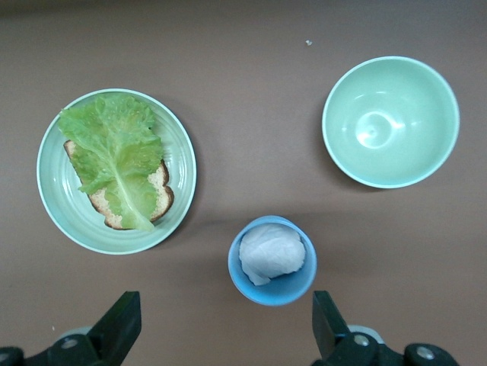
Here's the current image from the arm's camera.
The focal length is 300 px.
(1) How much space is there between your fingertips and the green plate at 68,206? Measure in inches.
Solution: approximately 11.8 in
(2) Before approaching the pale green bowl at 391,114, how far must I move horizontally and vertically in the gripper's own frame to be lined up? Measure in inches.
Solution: 7.0 in to the right, 5.1 in up
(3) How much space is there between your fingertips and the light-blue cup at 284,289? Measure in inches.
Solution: approximately 5.5 in
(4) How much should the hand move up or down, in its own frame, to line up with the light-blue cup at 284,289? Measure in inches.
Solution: 2.0 in down
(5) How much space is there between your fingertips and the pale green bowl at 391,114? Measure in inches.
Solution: approximately 11.4 in
